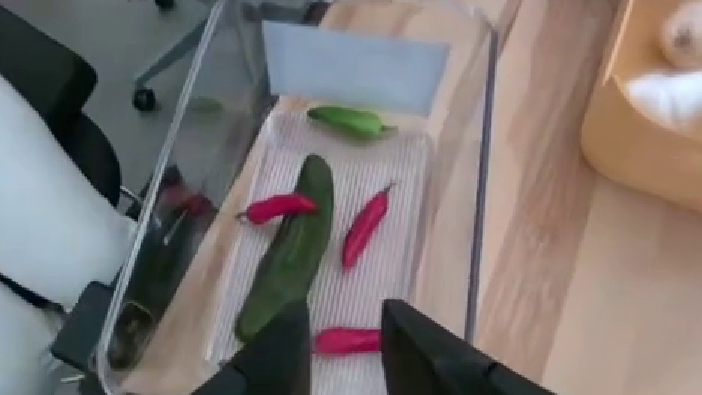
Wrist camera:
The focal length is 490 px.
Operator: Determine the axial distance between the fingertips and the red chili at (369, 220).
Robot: 21.1 centimetres
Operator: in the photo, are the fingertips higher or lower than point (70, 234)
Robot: lower
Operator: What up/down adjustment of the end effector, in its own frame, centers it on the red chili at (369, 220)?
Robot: down 4.3 centimetres
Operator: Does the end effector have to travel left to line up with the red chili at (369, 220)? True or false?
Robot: false
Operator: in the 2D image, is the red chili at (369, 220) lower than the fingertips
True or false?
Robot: false
